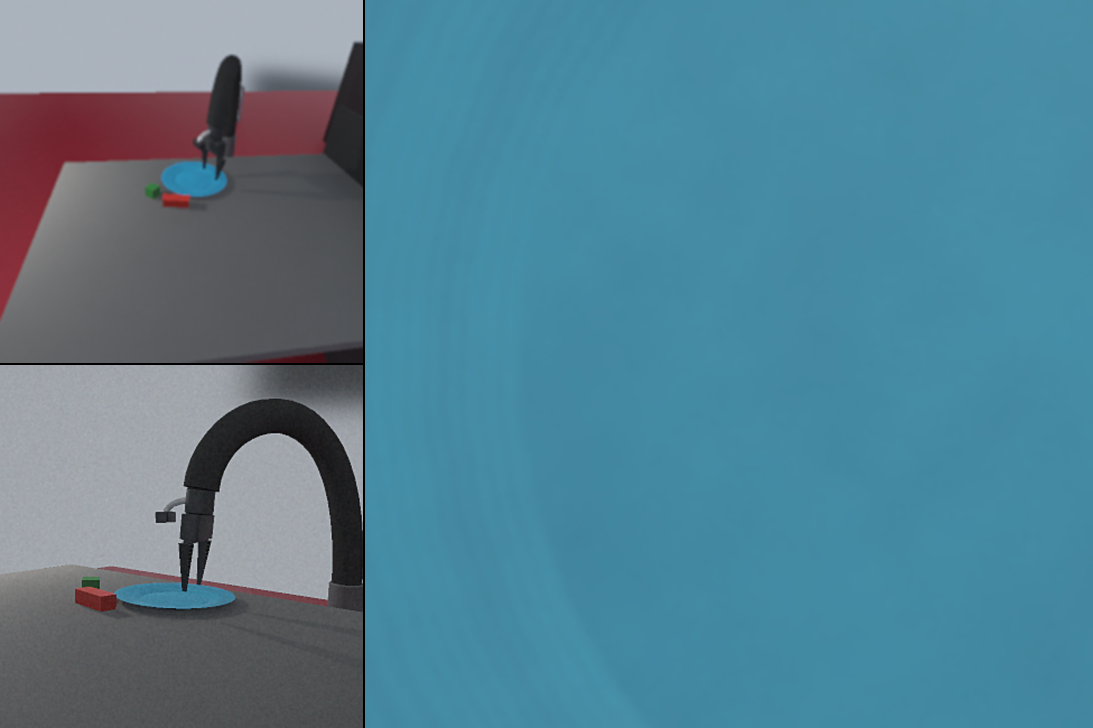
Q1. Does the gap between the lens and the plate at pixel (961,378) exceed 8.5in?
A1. Nope

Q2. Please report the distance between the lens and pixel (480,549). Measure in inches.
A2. Approx. 6.7in

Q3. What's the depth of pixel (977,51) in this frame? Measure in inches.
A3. Approx. 6.6in

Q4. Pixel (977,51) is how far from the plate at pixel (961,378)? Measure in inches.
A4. Approx. 1.7in

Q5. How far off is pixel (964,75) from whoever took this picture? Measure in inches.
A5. Approx. 6.6in

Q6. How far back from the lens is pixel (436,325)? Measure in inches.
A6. Approx. 6.6in

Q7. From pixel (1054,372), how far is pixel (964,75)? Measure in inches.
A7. Approx. 1.6in

